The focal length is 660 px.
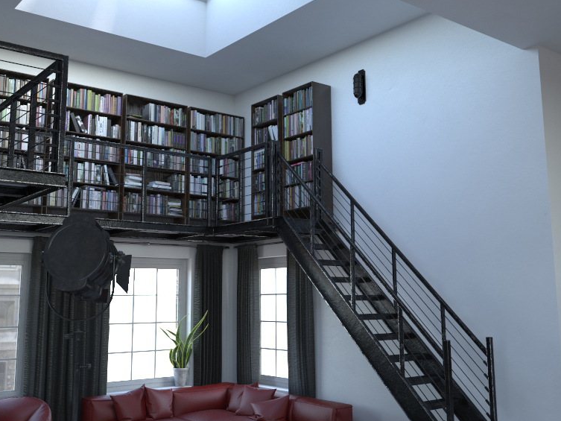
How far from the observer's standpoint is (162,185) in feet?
26.9

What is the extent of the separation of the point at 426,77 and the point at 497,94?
87 cm

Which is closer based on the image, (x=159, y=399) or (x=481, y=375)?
(x=481, y=375)

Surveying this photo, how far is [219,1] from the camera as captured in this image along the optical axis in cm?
768

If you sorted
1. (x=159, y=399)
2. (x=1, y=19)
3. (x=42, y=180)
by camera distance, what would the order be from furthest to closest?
(x=159, y=399), (x=1, y=19), (x=42, y=180)

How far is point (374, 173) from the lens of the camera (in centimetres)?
707

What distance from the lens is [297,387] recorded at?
7.68 metres

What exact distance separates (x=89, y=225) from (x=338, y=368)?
15.4 ft

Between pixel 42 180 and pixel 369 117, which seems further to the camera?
pixel 369 117

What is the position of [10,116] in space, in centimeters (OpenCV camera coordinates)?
(-220, -77, 536)

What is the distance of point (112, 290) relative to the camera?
316cm

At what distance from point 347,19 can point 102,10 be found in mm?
2637

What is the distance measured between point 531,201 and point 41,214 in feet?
15.0

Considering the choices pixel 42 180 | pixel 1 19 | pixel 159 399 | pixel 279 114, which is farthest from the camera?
pixel 279 114

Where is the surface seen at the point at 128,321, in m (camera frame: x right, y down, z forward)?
(-1.86, 1.36, 8.14)

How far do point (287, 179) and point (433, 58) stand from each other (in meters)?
2.26

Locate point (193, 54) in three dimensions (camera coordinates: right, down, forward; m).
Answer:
(-1.03, -1.84, 7.72)

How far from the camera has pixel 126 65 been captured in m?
8.08

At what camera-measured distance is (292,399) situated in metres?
7.34

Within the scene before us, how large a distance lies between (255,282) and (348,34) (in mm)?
3292

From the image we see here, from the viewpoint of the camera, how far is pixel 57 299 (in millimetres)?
7402

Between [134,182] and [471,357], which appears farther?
[134,182]

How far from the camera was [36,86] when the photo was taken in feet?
16.4
